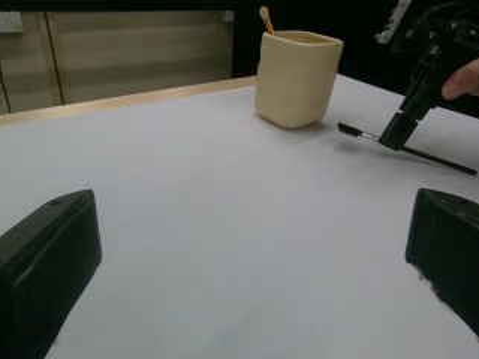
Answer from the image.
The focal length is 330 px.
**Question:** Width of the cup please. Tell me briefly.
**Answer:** Around 3.8 in, I'd say.

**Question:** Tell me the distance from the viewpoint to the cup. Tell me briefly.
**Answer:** The depth is 15.4 in.

